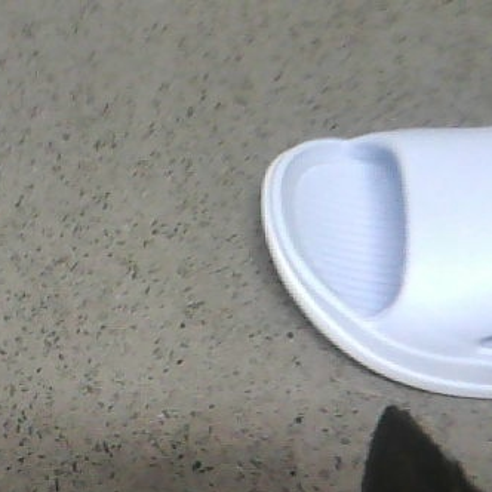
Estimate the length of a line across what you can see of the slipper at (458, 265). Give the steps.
True size ≈ 9.7 cm
Edge pixels: (451, 129), (466, 396)
Size in the image = √((466 − 451)² + (396 − 129)²) = 267 px
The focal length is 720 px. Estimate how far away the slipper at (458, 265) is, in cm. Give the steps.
Depth = focal length × true size ÷ size in the image = 720 × 9.7 ÷ 267 = 26.2 cm
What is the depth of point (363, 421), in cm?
26.5
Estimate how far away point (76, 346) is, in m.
0.27
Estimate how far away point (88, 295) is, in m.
0.28
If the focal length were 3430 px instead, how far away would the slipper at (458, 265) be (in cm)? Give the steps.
Depth = focal length × true size ÷ size in the image = 3430 × 9.7 ÷ 267 = 124.6 cm
